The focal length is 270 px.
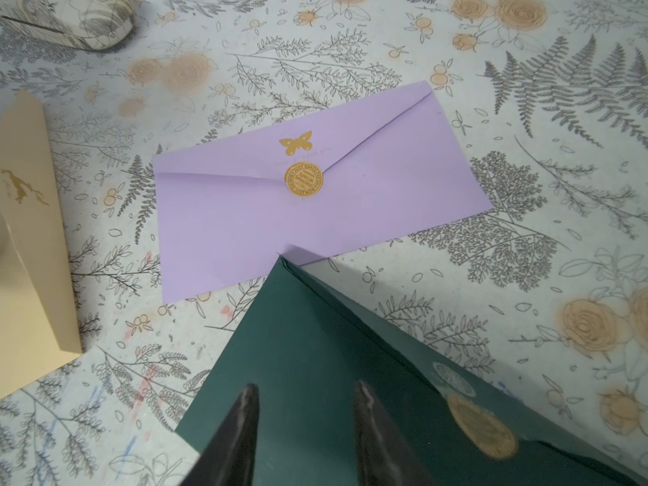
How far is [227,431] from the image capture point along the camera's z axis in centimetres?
7.0

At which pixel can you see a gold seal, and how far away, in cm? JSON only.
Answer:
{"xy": [481, 430], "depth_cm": 10.2}

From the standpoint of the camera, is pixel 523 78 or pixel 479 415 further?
pixel 523 78

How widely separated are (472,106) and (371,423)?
22.0 cm

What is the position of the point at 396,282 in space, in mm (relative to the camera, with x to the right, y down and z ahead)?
(44, 22, 171)

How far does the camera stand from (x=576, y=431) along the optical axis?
0.146 metres

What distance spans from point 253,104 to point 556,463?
0.912ft

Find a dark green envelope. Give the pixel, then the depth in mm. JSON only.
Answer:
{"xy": [320, 357], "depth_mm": 156}

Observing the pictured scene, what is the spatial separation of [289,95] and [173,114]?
97mm

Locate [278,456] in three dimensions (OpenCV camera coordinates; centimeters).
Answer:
(-2.4, 10.5, 14.1)

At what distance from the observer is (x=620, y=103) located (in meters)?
0.210

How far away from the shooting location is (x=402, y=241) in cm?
17.9

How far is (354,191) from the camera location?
0.191m

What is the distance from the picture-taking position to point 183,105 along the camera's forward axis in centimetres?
22.1

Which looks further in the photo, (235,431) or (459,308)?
(459,308)

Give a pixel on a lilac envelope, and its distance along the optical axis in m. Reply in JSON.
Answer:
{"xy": [299, 218], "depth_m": 0.185}

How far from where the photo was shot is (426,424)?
0.479 ft

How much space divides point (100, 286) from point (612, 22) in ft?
1.419

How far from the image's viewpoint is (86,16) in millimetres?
212

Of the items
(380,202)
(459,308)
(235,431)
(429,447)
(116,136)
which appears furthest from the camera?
(116,136)
